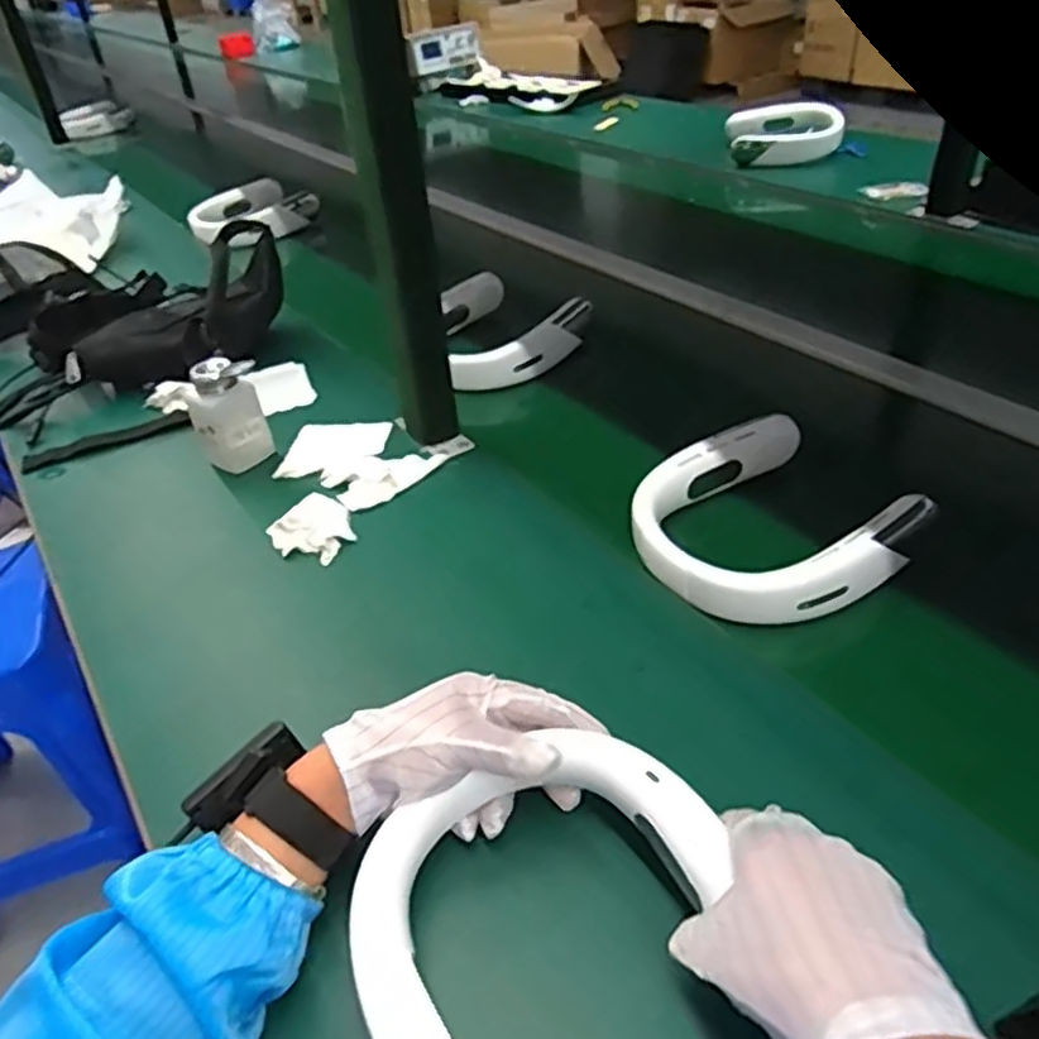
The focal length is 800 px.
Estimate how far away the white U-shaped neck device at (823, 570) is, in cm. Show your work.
Opposite edges: (660, 462), (880, 587)
Physical span ≈ 20.0 cm
Span in pixels = √((880 − 660)² + (587 − 462)²) = 253 px
Depth = focal length × physical span / span in pixels = 800 × 20.0 / 253 = 63.2 cm
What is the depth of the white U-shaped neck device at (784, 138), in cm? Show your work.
Opposite edges: (727, 139), (845, 128)
Physical span ≈ 22.2 cm
Span in pixels = √((845 − 727)² + (139 − 128)²) = 119 px
Depth = focal length × physical span / span in pixels = 800 × 22.2 / 119 = 149.2 cm
